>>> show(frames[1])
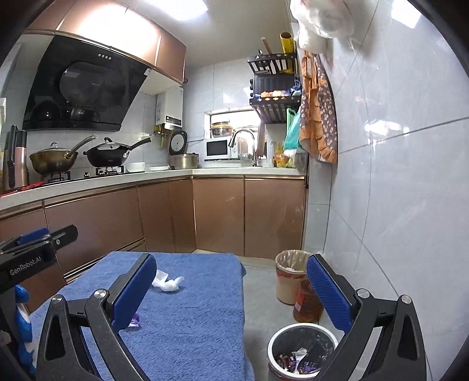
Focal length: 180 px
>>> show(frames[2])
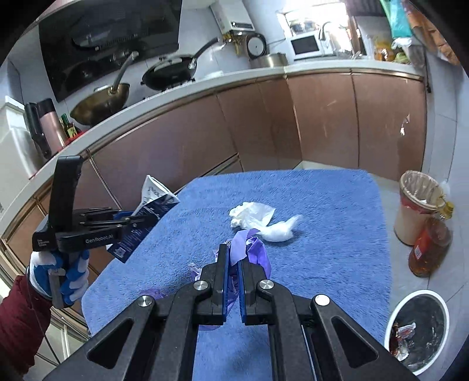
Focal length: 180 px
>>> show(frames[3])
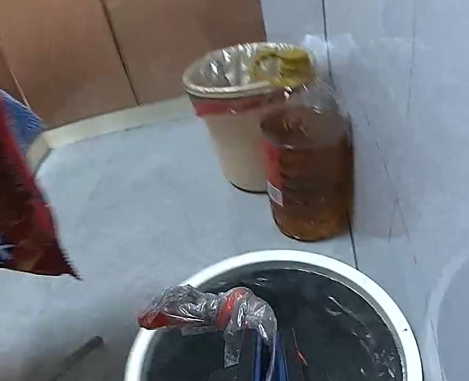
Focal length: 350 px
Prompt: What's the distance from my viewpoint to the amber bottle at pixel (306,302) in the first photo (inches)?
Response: 30.0 inches.

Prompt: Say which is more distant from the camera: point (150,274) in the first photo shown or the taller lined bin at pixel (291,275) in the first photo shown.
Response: The taller lined bin at pixel (291,275) in the first photo shown.

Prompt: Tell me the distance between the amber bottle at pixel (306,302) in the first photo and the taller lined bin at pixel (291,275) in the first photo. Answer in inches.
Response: 6.9 inches.

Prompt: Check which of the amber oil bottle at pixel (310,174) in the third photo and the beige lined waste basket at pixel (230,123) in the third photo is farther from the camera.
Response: The beige lined waste basket.

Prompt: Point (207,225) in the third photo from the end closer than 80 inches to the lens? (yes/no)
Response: Yes.

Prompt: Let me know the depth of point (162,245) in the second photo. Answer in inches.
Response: 15.8 inches.

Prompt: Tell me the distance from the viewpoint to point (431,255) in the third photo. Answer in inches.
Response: 8.9 inches.

